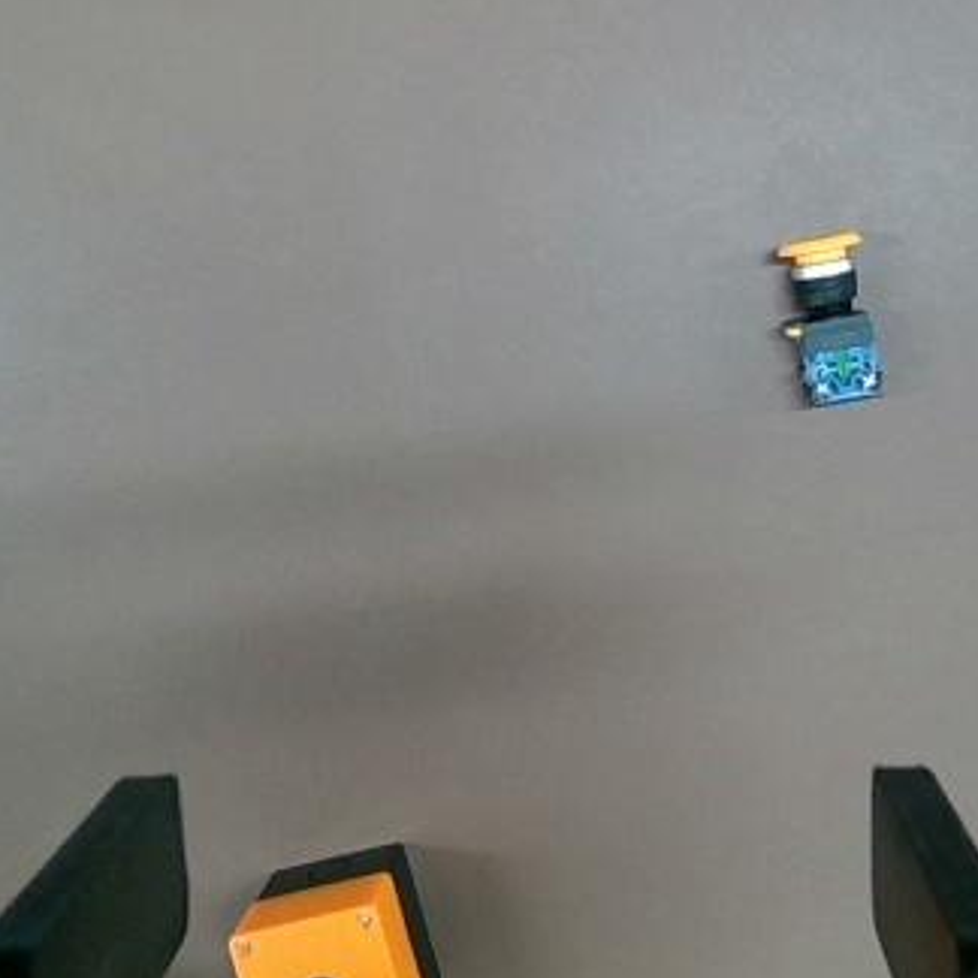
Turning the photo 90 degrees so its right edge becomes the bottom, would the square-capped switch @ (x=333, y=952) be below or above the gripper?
above
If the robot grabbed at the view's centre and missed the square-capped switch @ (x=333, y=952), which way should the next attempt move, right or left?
left
